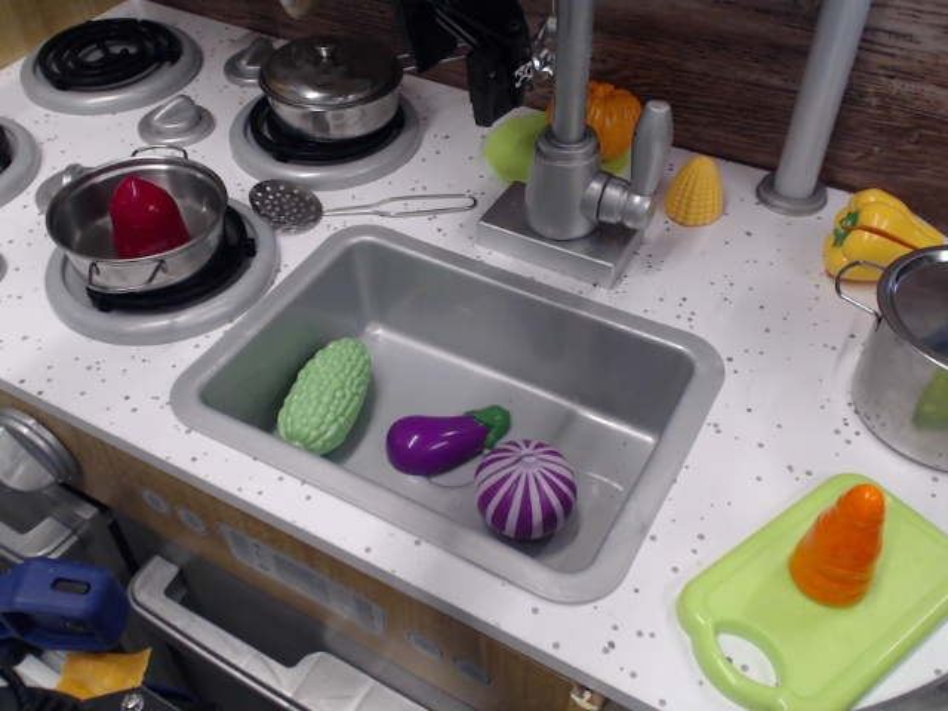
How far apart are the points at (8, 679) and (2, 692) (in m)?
0.004
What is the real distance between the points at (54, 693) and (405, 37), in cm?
35.0
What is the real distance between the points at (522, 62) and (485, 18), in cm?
2.6
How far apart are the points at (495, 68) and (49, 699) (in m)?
0.314
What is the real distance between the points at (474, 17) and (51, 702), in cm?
31.9
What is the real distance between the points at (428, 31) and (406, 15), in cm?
2.0
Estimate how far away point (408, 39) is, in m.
0.471
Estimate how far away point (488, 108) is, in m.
0.446
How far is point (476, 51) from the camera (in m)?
0.419
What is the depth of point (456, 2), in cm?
41.5
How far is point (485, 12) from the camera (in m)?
0.409
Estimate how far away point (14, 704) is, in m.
0.262
